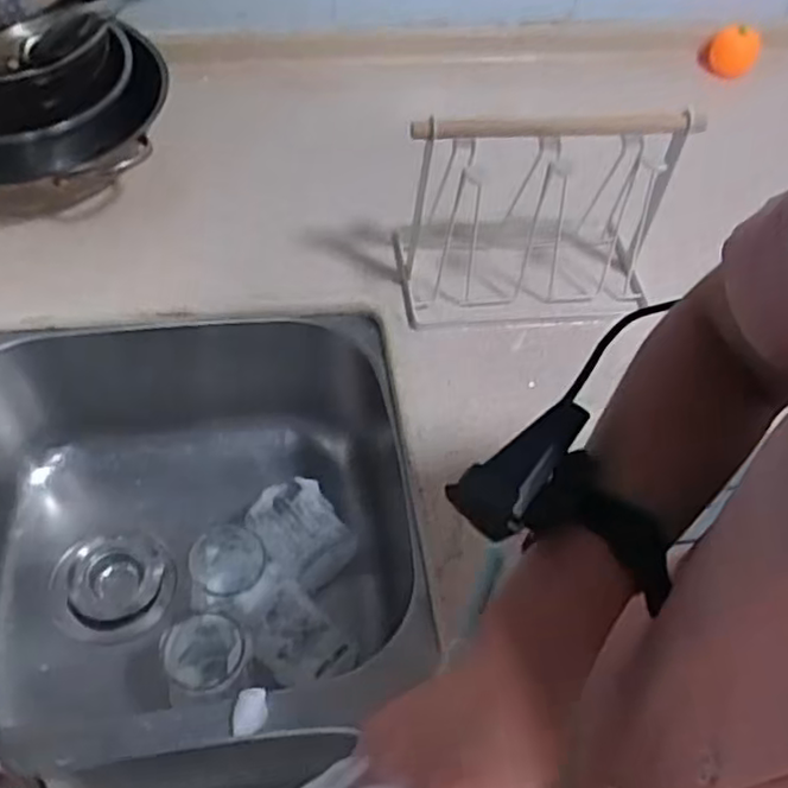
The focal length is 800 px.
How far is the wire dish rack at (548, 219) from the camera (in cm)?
71.3
